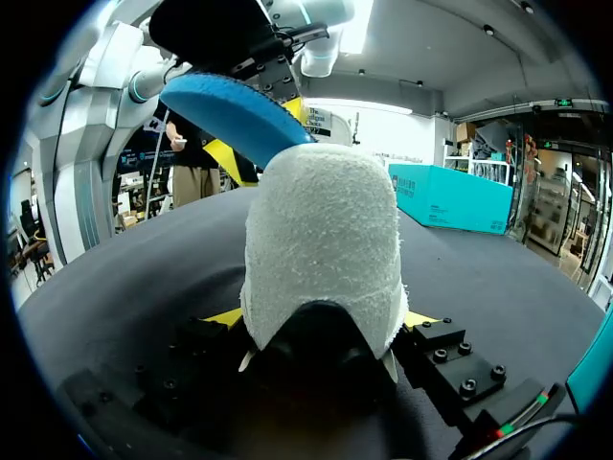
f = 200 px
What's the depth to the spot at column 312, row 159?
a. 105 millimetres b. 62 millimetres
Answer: b
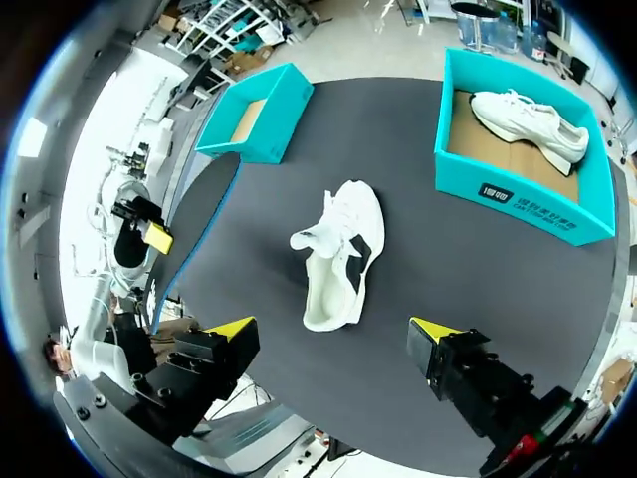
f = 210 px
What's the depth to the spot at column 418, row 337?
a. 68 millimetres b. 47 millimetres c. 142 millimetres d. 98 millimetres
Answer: d
